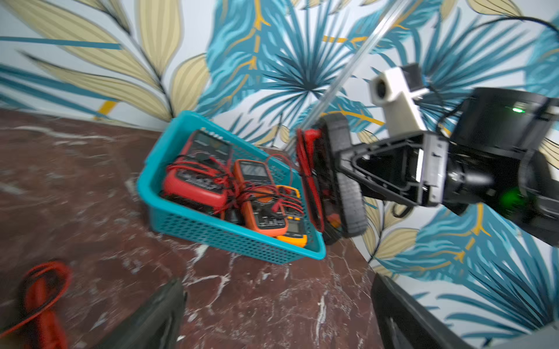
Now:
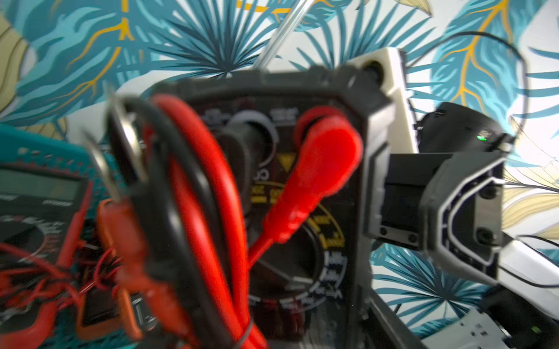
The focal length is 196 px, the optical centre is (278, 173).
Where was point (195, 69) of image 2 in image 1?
[288, 88]
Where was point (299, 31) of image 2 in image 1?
[374, 53]
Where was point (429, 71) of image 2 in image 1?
[521, 73]
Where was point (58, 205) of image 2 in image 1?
[222, 153]
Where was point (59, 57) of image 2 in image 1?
[220, 81]
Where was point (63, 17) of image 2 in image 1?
[226, 59]
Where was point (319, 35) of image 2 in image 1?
[393, 54]
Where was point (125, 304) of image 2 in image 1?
[250, 212]
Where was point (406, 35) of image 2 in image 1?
[491, 41]
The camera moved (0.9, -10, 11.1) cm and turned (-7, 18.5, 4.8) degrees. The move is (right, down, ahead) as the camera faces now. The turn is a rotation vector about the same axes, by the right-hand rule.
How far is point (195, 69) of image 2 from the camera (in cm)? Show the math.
In image 1: (288, 88)
Lens distortion: small, but non-square pixels can throw off triangulation
Depth by eye ≈ 52.5 cm
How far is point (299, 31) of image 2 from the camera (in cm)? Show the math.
In image 1: (374, 53)
Lens distortion: small, but non-square pixels can throw off triangulation
Depth by eye ≈ 65.1 cm
